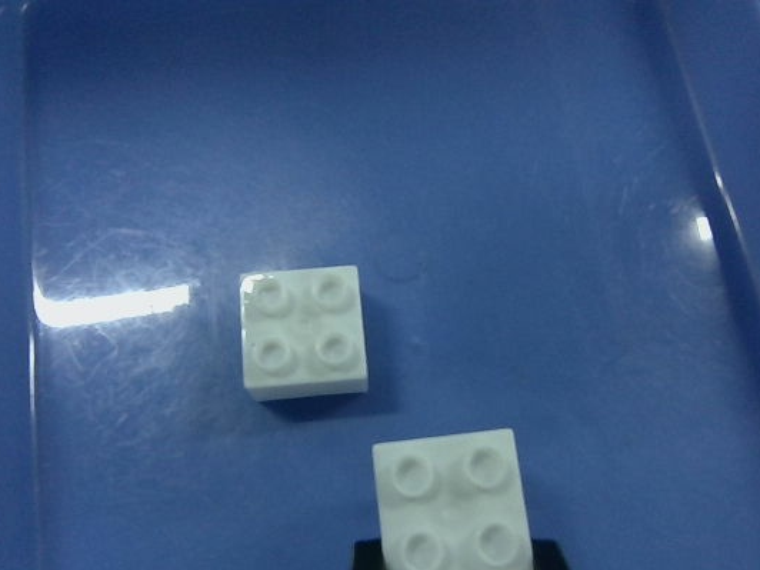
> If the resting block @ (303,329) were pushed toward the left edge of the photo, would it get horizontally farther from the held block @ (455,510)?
Yes.
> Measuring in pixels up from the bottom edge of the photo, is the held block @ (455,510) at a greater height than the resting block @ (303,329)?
No.
